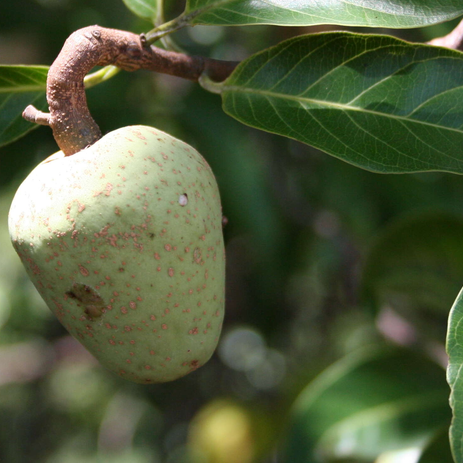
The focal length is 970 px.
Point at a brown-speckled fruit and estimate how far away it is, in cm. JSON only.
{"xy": [129, 251], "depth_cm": 26.6}
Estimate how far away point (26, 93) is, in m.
0.317
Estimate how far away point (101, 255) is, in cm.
26.6
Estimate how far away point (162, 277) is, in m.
0.270
